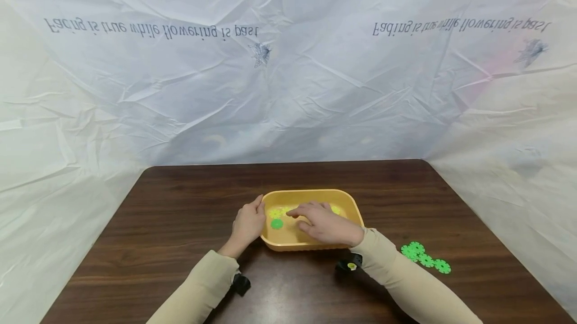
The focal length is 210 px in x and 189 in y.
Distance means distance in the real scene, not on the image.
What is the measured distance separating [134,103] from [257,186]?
1.316 ft

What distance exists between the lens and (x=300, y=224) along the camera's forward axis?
43.4 centimetres

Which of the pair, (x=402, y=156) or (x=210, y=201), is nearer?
(x=210, y=201)

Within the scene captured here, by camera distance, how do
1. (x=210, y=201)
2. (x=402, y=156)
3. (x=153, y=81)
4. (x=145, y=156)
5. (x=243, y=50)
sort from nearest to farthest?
(x=243, y=50)
(x=153, y=81)
(x=210, y=201)
(x=145, y=156)
(x=402, y=156)

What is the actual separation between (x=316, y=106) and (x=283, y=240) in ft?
1.252

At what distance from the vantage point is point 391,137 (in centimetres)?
67.5

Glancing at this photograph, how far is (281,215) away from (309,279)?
18.0 centimetres

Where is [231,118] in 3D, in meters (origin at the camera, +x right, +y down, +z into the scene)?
(-0.152, -0.126, 0.567)

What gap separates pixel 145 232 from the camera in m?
0.520

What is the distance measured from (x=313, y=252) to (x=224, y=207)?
272 millimetres

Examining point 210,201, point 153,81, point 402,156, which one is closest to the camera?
point 153,81

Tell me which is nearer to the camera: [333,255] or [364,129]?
[333,255]

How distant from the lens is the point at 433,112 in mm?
595

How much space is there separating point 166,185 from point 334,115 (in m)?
0.561

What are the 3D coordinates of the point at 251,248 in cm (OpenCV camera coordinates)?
(-8.7, 23.4, 49.9)

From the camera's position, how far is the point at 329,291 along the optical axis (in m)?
0.427

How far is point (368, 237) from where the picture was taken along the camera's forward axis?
35.9 centimetres

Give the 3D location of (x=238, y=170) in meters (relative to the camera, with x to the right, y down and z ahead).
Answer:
(-0.170, 0.038, 0.717)

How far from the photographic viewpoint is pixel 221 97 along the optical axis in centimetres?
50.4

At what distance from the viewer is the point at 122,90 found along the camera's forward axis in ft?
1.592

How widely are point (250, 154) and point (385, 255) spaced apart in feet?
1.601

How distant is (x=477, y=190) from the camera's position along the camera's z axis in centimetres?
57.6

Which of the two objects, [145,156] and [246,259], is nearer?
[246,259]
